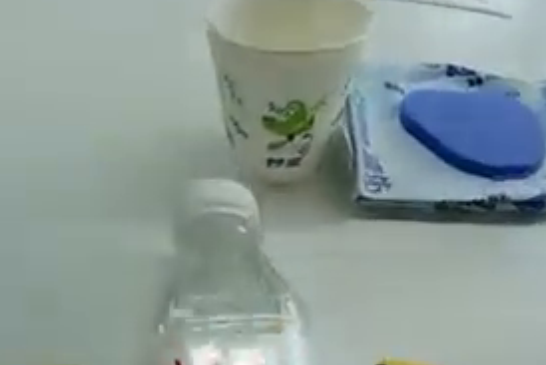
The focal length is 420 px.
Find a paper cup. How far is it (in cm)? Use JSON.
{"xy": [281, 64], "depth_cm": 15.1}
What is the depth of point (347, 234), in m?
0.190
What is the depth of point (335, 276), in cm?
17.6
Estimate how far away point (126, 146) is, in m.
0.228
